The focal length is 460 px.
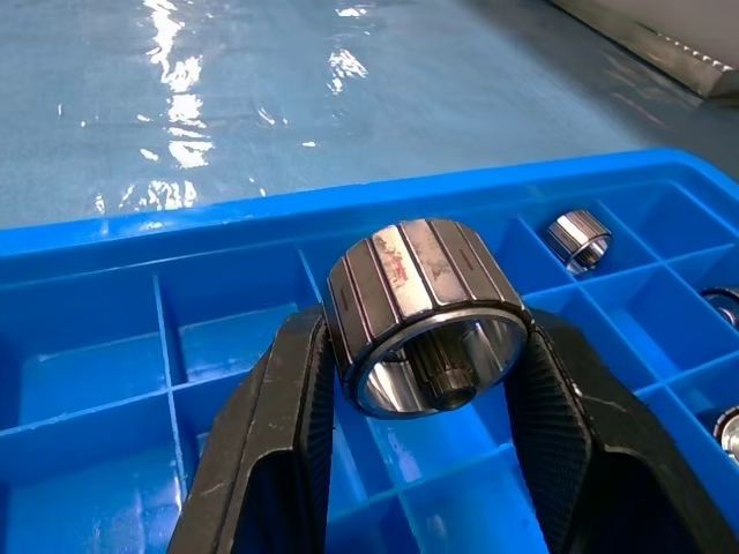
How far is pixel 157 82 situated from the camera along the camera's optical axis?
0.332 metres

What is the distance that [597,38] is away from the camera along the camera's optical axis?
567 millimetres

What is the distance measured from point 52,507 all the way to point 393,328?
13.6cm

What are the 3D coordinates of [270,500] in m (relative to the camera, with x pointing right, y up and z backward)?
(-0.013, -0.030, -0.061)

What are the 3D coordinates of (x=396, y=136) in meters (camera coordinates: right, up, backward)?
(0.024, 0.101, -0.328)

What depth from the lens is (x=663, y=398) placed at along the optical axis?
163 mm

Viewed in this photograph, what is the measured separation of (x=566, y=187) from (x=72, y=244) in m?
0.205

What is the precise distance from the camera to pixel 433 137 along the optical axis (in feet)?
1.097

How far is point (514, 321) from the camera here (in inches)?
2.99

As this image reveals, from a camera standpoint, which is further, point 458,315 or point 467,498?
point 467,498

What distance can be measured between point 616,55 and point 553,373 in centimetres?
60.2

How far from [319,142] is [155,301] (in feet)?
0.586

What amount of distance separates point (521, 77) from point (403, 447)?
404 millimetres

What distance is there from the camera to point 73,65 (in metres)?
0.333

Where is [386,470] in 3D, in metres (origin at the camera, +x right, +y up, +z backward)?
(0.006, -0.056, -0.131)

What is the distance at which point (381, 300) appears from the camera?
7.7cm

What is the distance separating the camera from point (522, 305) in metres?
0.077

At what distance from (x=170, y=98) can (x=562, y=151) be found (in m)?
0.294

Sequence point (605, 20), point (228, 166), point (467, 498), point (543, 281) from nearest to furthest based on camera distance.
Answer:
point (467, 498)
point (543, 281)
point (228, 166)
point (605, 20)

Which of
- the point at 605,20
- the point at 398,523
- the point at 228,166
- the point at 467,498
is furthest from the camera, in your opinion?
the point at 605,20

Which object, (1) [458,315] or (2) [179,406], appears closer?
(1) [458,315]

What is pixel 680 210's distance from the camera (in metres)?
0.239
